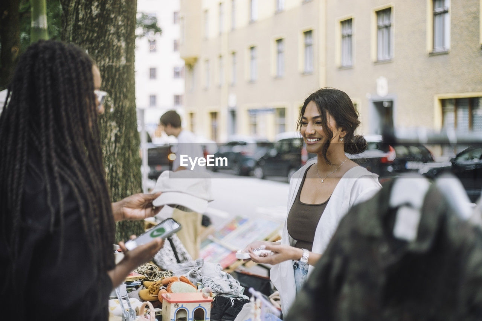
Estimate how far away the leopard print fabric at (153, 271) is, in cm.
354.9
